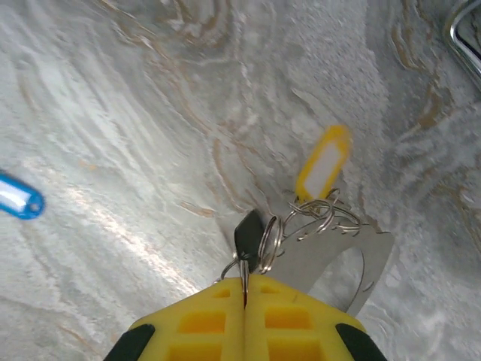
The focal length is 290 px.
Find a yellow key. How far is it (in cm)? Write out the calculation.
Position in the image: (322, 164)
Edge pixels: (304, 202), (344, 125)
Size in the image = √((344 − 304)² + (202 − 125)²) = 87 px
True size ≈ 5.9 cm
Depth = focal length × true size ÷ size in the image = 290 × 5.9 ÷ 87 = 19.7 cm
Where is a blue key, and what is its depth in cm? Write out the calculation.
Position in the image: (16, 198)
Edge pixels: (10, 213), (25, 184)
Size in the image = √((25 − 10)² + (213 − 184)²) = 33 px
True size ≈ 2.3 cm
Depth = focal length × true size ÷ size in the image = 290 × 2.3 ÷ 33 = 20.2 cm
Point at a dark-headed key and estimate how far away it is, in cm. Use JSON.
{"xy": [249, 234], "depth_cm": 19.3}
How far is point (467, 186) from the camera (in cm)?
20.3
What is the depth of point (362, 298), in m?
0.210
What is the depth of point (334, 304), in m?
0.211
